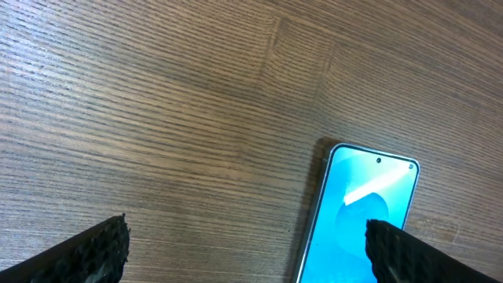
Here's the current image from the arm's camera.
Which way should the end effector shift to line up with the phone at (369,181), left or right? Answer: Right.
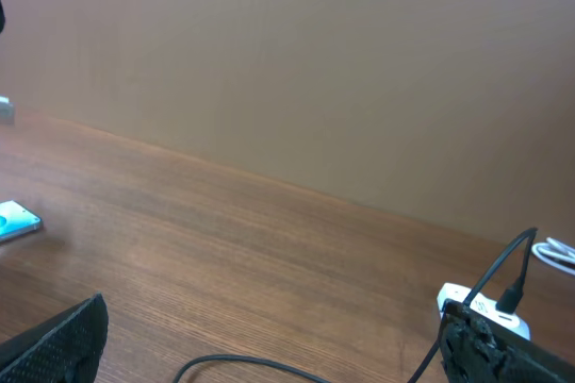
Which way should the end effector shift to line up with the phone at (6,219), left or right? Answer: Left.
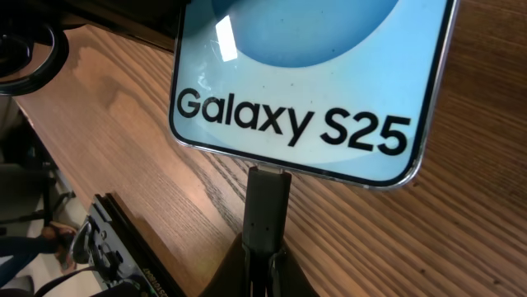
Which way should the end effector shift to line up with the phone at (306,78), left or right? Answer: Right.
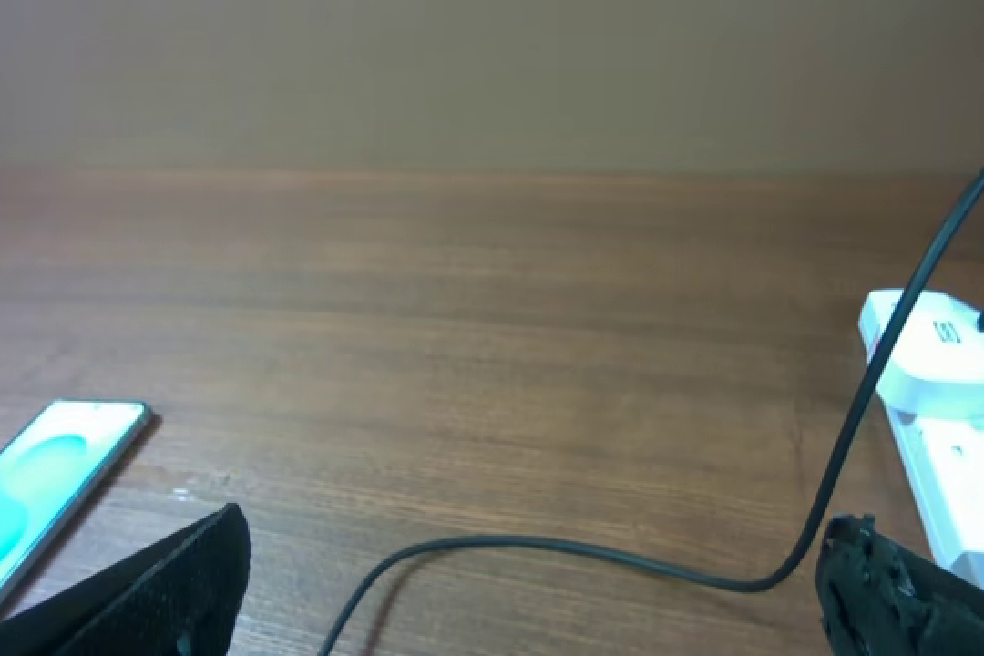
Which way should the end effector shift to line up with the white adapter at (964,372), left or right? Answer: Right.
